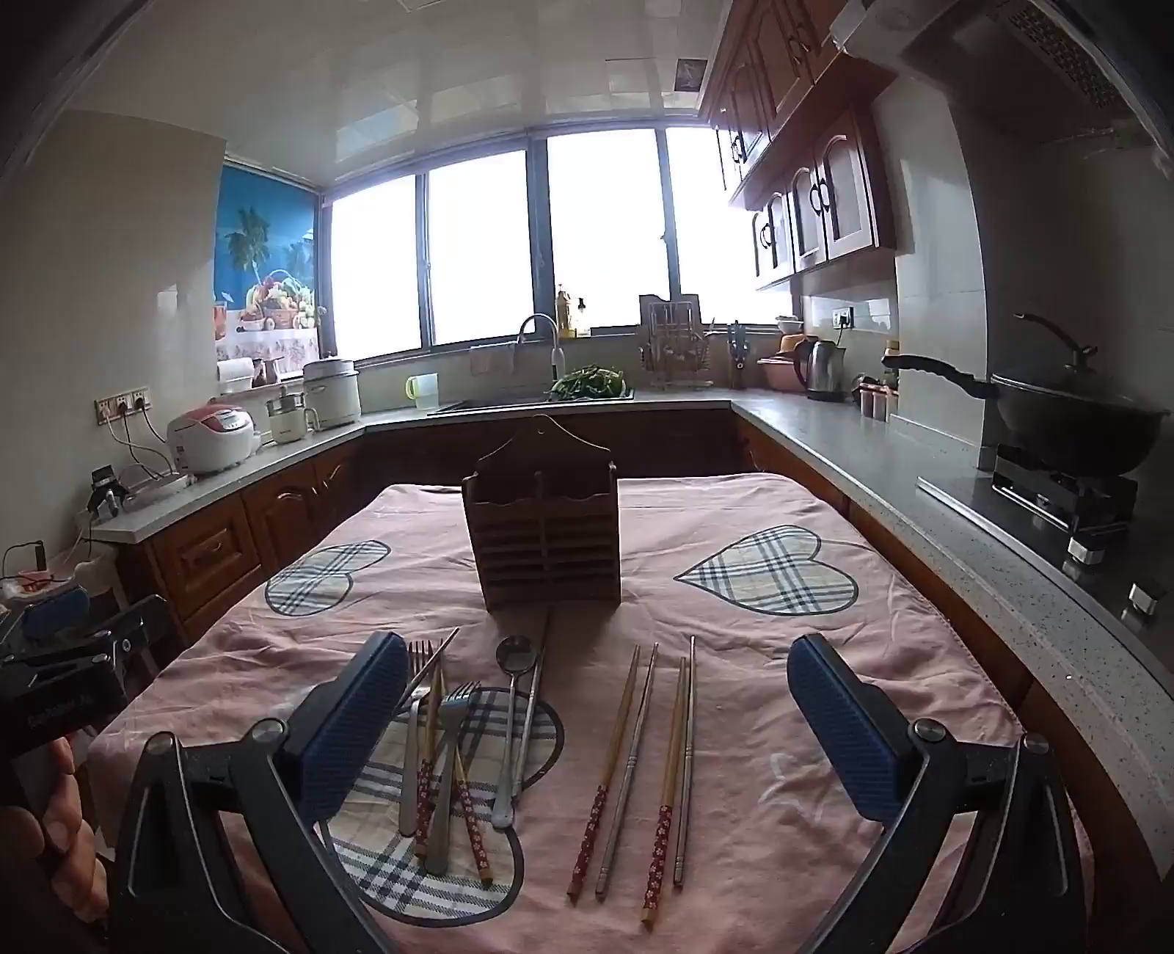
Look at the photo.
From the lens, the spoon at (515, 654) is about 14.1 in away.
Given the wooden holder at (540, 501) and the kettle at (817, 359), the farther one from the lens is the kettle.
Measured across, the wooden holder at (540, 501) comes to 5.7 in.
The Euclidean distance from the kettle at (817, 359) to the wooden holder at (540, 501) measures 57.1 in.
